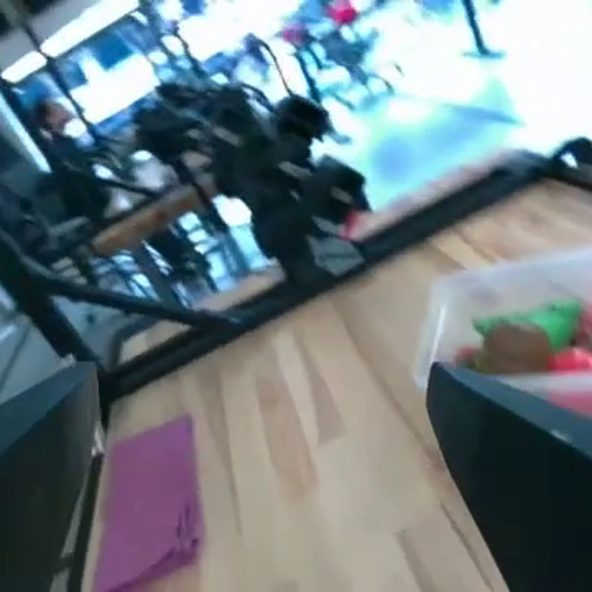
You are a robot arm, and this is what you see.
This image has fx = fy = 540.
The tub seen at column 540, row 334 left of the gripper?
No.
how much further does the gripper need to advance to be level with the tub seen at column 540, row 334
11.6 in.
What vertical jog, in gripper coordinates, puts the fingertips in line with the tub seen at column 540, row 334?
4.9 in down.
